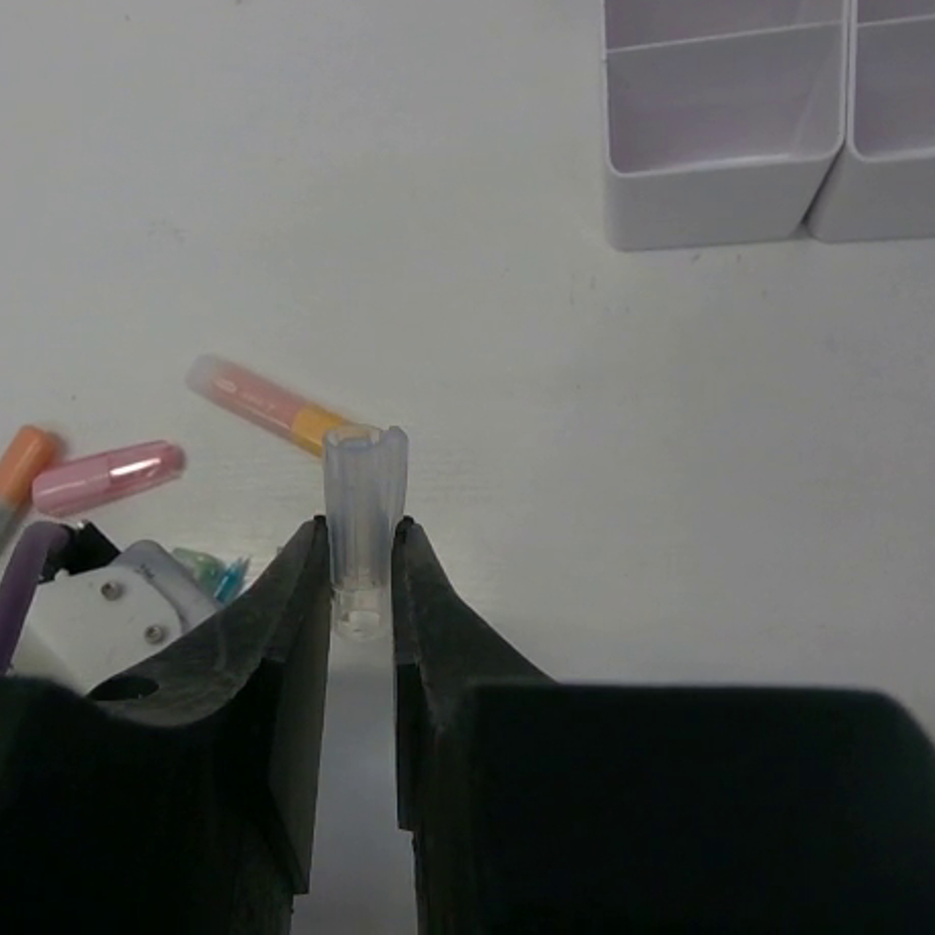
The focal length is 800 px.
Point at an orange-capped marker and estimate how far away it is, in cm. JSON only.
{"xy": [1, 502], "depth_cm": 44.1}
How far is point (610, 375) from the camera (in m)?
0.39
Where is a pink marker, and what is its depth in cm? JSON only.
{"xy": [70, 487], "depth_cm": 43.4}
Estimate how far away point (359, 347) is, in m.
0.43
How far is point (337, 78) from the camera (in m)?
0.48
